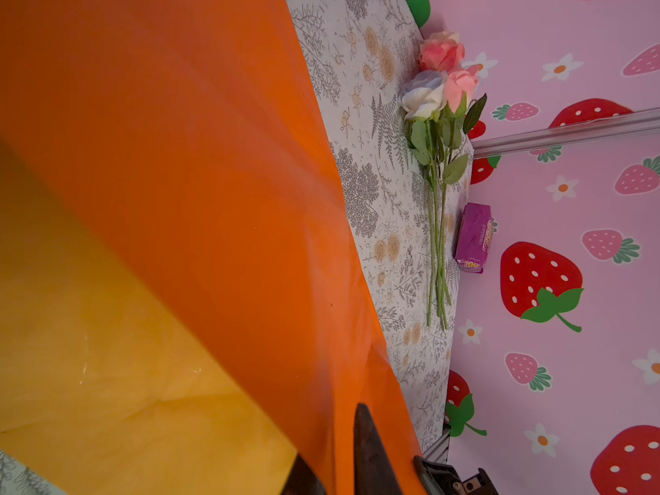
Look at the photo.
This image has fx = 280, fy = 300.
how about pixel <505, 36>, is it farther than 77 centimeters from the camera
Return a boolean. False
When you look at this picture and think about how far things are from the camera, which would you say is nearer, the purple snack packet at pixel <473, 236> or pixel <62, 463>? Pixel <62, 463>
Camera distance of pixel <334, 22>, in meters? ~0.302 meters
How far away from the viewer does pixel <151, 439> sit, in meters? ~0.160 meters
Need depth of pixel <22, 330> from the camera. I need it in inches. ~5.0 inches
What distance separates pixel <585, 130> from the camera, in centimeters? ~61.9 centimeters
